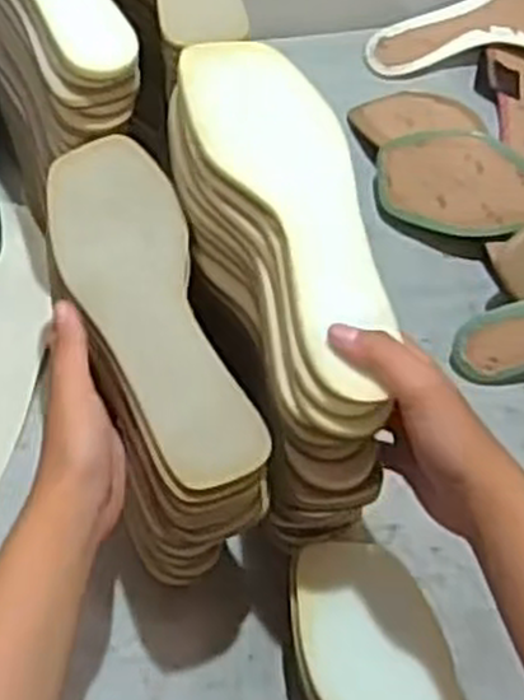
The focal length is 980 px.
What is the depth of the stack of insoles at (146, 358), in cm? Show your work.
Opposite edges: (81, 145), (212, 568)
Actual size ≈ 26.3 cm
Size in pixels = √((212 - 81)² + (568 - 145)²) = 443 px
Distance from the camera = focal length × actual size / size in pixels = 980 × 26.3 / 443 = 58.2 cm
